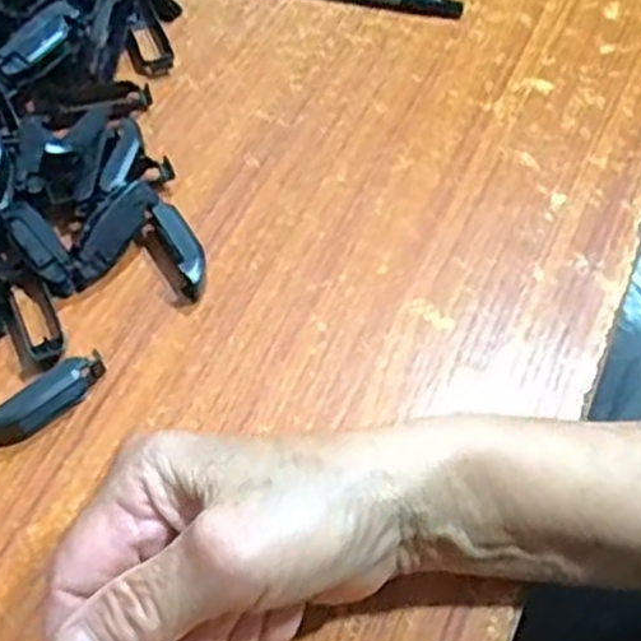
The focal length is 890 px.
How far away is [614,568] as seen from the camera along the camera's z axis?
11.40 inches

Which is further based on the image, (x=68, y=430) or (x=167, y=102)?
(x=167, y=102)

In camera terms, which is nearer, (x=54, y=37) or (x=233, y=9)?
(x=54, y=37)

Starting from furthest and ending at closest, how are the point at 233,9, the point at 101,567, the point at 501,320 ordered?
the point at 233,9 > the point at 501,320 > the point at 101,567

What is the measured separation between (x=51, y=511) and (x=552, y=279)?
231mm

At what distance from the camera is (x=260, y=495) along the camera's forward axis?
0.24m

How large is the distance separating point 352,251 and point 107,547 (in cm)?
19.2

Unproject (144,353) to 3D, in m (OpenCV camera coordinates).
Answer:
(-0.074, 0.014, 0.372)

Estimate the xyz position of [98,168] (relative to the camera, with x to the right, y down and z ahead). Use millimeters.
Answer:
(-102, -70, 415)

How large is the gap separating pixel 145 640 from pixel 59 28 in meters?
0.32

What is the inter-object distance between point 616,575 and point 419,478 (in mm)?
83

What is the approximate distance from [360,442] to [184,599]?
68 mm

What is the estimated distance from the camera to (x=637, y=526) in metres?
0.28

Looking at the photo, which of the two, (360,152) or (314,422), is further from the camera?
(360,152)

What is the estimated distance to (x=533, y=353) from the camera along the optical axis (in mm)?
374

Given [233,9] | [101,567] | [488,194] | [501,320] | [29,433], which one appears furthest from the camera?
[233,9]

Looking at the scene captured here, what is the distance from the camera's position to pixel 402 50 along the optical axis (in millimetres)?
482

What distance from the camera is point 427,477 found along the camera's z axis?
0.27 metres

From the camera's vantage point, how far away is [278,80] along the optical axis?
1.532 feet

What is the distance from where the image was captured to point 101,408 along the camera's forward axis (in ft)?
1.17

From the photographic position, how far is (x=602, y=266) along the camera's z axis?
397 mm

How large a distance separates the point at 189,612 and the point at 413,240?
0.22 m

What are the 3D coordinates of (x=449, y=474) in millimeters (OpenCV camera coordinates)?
(39, 47, 268)
